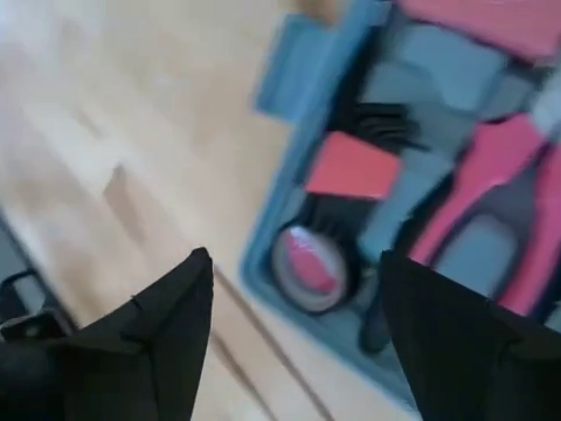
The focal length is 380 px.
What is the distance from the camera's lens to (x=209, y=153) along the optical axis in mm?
217

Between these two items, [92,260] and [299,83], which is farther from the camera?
[92,260]

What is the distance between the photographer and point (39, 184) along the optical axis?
0.301 metres

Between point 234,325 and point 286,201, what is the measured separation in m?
0.090

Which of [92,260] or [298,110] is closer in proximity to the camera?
[298,110]

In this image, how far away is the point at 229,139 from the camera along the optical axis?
8.27 inches

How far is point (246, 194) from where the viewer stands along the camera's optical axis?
208 mm

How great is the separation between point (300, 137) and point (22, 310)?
0.268 meters

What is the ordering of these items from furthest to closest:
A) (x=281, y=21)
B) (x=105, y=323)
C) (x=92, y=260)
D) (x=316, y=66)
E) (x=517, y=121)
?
(x=92, y=260) → (x=281, y=21) → (x=316, y=66) → (x=517, y=121) → (x=105, y=323)

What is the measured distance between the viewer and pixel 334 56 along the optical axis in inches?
6.14

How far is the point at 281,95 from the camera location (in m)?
0.165

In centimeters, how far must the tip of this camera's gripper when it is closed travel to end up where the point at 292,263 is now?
6.0

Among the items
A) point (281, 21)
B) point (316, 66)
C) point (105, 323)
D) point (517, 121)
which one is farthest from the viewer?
point (281, 21)

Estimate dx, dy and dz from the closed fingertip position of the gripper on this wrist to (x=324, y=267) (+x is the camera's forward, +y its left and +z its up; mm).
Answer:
(53, -12, -6)

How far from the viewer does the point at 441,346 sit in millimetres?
77

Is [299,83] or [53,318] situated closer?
[299,83]

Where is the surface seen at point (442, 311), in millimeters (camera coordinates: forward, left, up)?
(77, -32, -20)

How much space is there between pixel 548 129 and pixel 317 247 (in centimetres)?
9.1

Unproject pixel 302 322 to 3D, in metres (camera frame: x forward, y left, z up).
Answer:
(0.172, -0.010, -0.050)

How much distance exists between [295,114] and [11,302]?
0.277 meters

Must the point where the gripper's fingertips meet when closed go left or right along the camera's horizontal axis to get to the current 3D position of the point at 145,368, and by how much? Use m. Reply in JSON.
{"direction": "left", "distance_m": 0.027}

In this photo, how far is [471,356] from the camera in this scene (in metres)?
0.068

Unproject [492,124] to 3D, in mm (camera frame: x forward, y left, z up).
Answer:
(135, -74, 30)

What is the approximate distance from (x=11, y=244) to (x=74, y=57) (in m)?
0.182

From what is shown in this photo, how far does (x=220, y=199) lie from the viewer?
21.6 cm

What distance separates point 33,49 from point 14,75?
0.034 meters

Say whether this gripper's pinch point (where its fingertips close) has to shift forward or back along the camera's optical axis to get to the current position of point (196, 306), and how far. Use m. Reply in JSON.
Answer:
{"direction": "back", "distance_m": 0.028}
